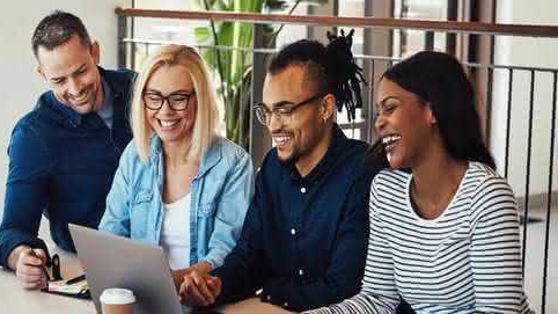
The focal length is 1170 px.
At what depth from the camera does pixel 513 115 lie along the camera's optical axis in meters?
7.61

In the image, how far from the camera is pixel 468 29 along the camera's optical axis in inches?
152

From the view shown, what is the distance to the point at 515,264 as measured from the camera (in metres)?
2.15

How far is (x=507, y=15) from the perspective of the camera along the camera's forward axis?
7419 mm

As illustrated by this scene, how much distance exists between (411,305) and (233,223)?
0.58 m

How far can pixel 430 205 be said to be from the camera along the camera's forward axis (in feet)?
7.57

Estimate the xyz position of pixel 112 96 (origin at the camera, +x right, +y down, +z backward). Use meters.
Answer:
(-0.46, -0.17, -3.20)

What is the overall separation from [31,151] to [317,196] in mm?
883

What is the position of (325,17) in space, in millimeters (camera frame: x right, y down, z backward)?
(171, -509, -4317)

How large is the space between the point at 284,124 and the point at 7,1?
2.52 meters

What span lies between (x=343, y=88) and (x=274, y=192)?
0.28 m

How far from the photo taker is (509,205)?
7.20 ft

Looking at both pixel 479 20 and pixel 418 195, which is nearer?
pixel 418 195

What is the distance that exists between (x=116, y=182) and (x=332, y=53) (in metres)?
0.65

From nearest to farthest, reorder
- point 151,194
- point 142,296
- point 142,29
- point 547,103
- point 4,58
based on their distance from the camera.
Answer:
point 142,296, point 151,194, point 4,58, point 142,29, point 547,103

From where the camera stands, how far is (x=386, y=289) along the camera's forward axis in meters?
2.35

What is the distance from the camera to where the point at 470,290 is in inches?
88.9

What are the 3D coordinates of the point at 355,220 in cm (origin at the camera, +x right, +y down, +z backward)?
(16, 14, -250)

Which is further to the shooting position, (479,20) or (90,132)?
(479,20)

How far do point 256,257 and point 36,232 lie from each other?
650mm

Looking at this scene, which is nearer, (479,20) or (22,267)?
(22,267)

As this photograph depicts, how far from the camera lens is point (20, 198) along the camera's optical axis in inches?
118

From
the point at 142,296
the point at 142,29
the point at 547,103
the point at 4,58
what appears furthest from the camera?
the point at 547,103
